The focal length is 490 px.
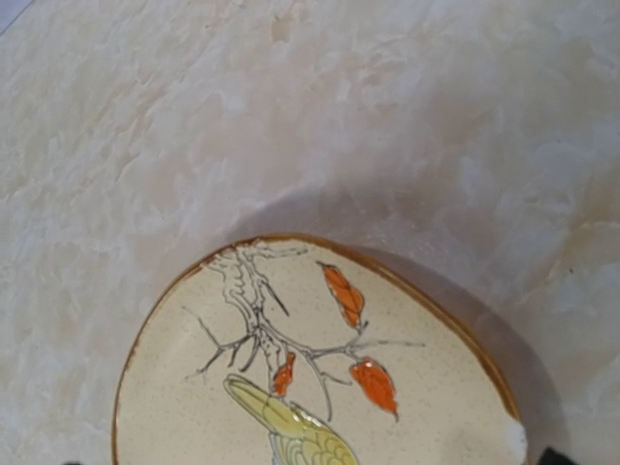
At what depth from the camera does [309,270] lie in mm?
212

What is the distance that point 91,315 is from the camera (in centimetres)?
31.5

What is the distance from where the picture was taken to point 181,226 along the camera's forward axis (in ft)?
0.951

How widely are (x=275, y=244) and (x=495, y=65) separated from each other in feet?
0.435

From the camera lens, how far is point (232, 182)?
0.911 ft

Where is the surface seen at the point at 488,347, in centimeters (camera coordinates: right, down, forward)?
(7.7, 4.8, 19.7)

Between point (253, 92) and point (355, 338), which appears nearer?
point (355, 338)

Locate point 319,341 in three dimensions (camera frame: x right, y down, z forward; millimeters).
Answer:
(6, 47, 212)

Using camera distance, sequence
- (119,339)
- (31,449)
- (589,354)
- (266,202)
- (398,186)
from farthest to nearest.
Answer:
(31,449) > (119,339) > (266,202) > (398,186) > (589,354)

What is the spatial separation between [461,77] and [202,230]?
162 millimetres

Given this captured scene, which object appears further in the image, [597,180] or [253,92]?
[253,92]

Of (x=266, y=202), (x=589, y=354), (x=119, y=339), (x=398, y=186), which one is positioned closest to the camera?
(x=589, y=354)

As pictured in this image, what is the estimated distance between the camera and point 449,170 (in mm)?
220

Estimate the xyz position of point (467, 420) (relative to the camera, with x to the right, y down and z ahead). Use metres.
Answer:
(0.060, 0.069, 0.171)

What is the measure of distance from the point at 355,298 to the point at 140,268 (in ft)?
0.517

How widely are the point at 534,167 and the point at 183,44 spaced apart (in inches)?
9.47

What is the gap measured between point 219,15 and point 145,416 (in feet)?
0.820

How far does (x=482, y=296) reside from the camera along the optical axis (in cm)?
20.2

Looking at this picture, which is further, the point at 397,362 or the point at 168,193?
the point at 168,193

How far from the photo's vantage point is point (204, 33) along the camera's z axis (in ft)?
1.028

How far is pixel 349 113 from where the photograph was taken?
25.0 centimetres

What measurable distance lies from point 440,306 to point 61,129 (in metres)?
0.337

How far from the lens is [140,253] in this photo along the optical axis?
303mm
